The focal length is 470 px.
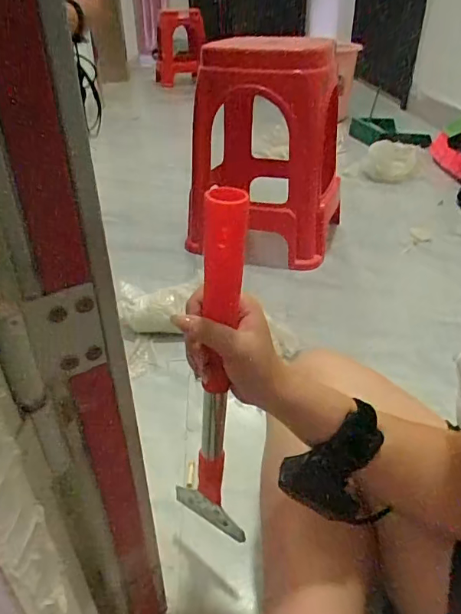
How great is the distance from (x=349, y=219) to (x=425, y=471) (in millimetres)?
1007

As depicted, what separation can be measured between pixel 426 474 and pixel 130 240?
3.545 feet

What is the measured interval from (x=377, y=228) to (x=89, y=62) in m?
0.887

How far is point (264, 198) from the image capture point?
59.03 inches

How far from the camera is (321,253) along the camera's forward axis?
116.8cm

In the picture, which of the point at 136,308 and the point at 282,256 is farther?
the point at 282,256

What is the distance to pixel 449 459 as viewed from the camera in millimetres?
383

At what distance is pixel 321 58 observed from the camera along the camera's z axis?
954mm

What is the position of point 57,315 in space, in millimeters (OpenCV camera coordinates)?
(-98, 5, 263)

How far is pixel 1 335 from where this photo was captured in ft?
0.791

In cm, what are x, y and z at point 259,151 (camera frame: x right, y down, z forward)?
(12.1, -63.8, 190.5)

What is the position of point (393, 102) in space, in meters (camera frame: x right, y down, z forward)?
(0.776, -0.972, 2.208)

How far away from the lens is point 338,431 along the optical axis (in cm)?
38.9

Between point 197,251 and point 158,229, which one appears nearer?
point 197,251

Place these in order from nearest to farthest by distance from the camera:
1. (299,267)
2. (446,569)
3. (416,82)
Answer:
(446,569) < (299,267) < (416,82)

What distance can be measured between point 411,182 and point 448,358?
917mm

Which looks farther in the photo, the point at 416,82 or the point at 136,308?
the point at 416,82

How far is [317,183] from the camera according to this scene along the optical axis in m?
1.128

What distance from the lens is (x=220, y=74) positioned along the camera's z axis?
93.5 centimetres

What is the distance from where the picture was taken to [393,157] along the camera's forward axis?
1596 millimetres

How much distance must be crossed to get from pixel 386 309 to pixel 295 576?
59.4 cm

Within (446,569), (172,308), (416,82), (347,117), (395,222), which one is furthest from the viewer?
(416,82)

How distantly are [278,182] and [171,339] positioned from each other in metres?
0.751
